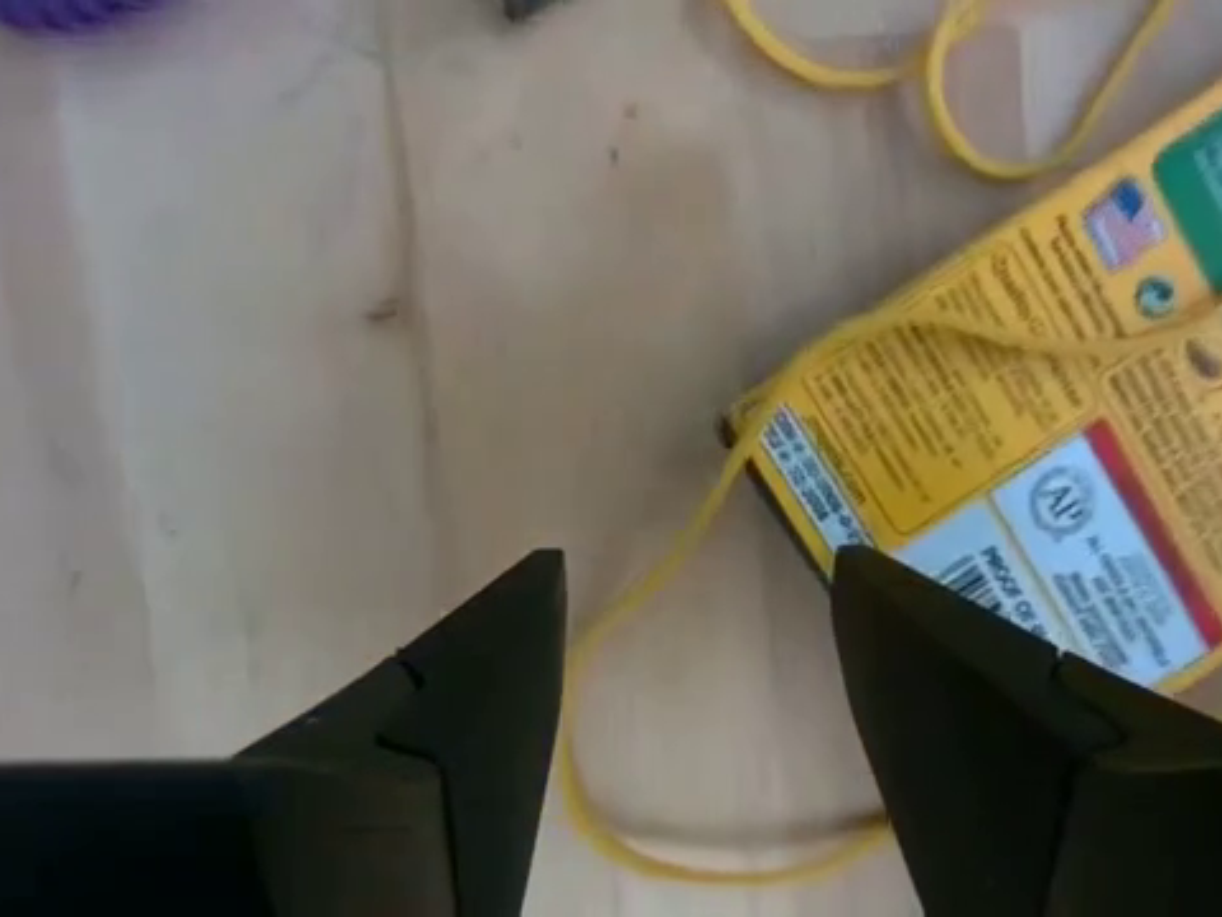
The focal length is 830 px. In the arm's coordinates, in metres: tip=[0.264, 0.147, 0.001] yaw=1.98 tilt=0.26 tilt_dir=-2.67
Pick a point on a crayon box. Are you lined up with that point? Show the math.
Crayon box: at (1103, 434)
Going straight down, the gripper lands at: (713, 571)
Error right in the picture ≈ 0.053 m
Error up in the picture ≈ 0.022 m
Picture right, in the arm's axes = (cos(yaw), sin(yaw)) = (cos(1.98), sin(1.98)) = (-0.398, 0.917)
Picture up, in the arm's axes = (-sin(yaw), cos(yaw)) = (-0.917, -0.398)
Move = error right × picture right + error up × picture up = 0.053 × (-0.398, 0.917) + 0.022 × (-0.917, -0.398) = (-0.041, 0.040) m
New position = tip + move = (0.264, 0.147) + (-0.041, 0.040) = (0.223, 0.187) m
Distance to move = √((-0.041)² + 0.040²) = 0.057 m
Lined up (within 0.02 m)? 0.057 ≥ 0.02, so no
